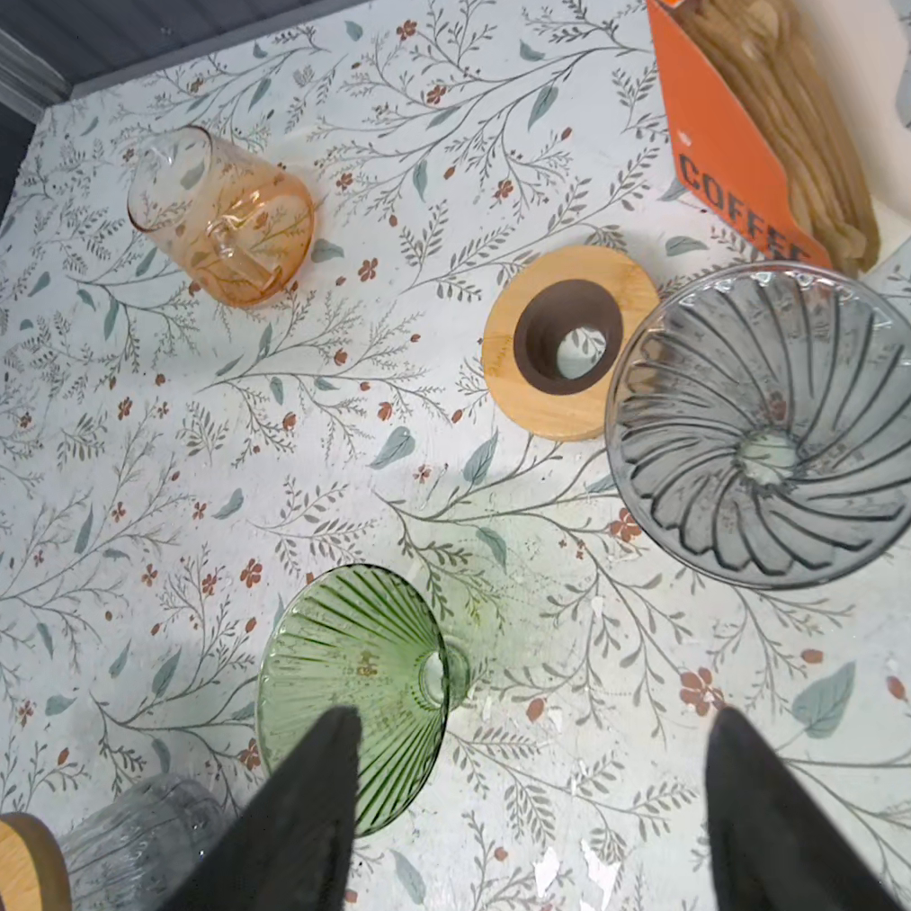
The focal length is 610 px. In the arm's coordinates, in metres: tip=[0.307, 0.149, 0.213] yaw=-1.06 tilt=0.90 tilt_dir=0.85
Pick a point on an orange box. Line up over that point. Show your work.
Orange box: at (727, 163)
Spot straight below the gripper: (702, 676)
Offset right in the picture ~ 0.041 m
Offset up in the picture ~ 0.203 m
Picture right, in the arm's axes = (cos(yaw), sin(yaw)) = (cos(-1.06), sin(-1.06)) = (0.489, -0.872)
Picture up, in the arm's axes = (-sin(yaw), cos(yaw)) = (0.872, 0.489)
Move = offset right * picture right + offset up * picture up = 0.041 * (0.489, -0.872) + 0.203 * (0.872, 0.489) = (0.197, 0.064) m
New position = tip + move = (0.307, 0.149) + (0.197, 0.064) = (0.504, 0.213) m
Length of the move = sqrt(0.197**2 + 0.064**2) = 0.207 m
Lined up before moving (within 0.02 m)? 0.207 >= 0.02, so no
